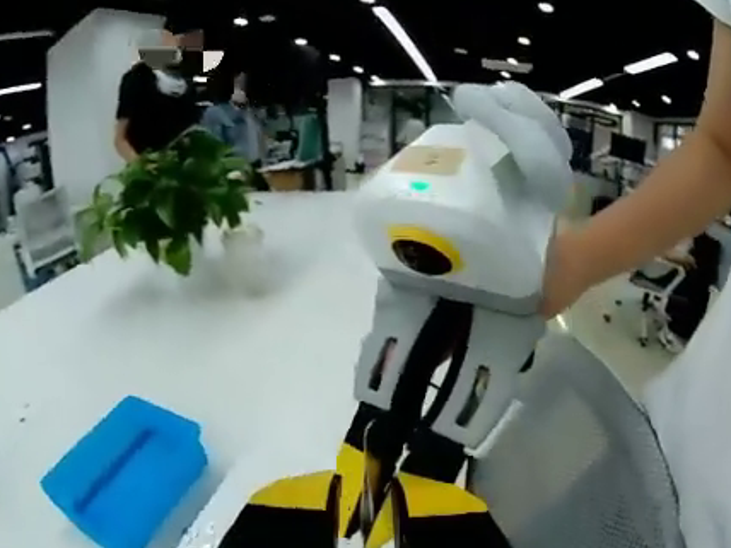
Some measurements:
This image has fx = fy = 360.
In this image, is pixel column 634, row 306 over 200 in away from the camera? No.
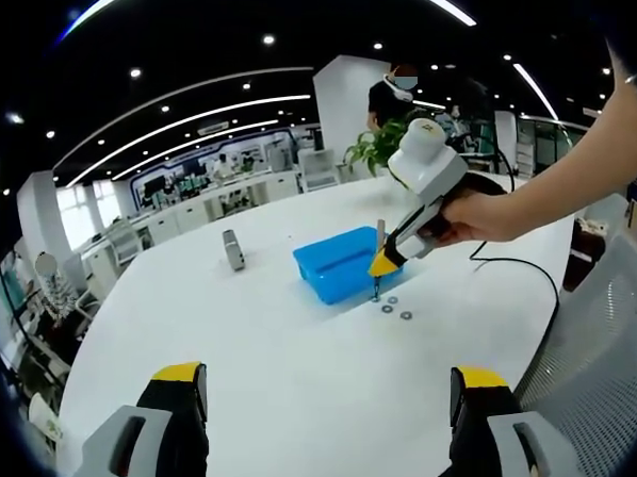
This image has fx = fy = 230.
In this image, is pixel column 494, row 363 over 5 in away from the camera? Yes.
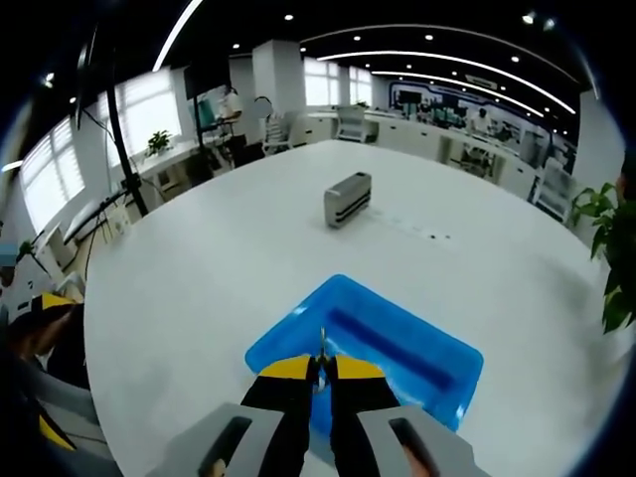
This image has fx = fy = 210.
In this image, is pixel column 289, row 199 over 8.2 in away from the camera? Yes.
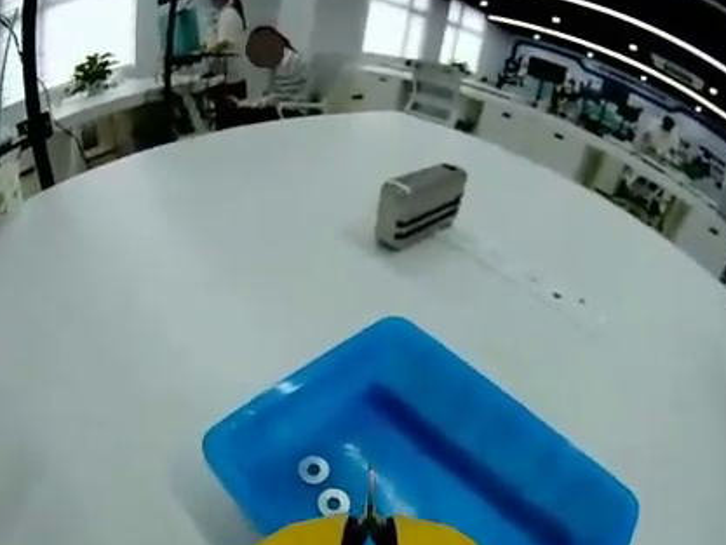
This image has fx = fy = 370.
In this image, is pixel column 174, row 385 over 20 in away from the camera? No.
